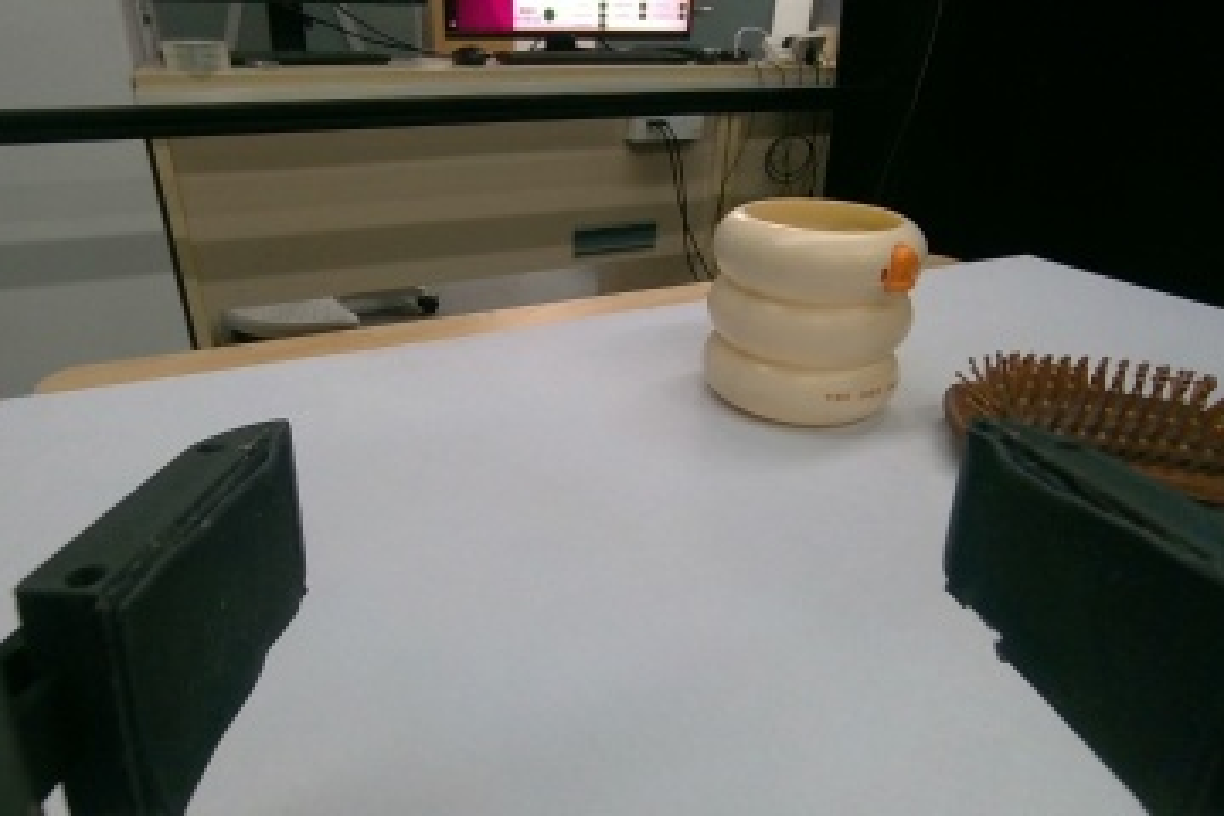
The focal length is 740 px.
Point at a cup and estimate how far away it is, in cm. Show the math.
Location: (814, 331)
Edges: (707, 299), (909, 324)
Size in pixels = √((909 − 707)² + (324 − 299)²) = 204 px
Actual size ≈ 9.9 cm
Depth = focal length × actual size / size in pixels = 740 × 9.9 / 204 = 35.9 cm
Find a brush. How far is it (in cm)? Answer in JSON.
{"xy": [1127, 416], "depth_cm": 34.6}
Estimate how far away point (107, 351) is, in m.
1.346
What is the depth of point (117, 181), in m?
1.242
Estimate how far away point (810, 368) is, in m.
0.362
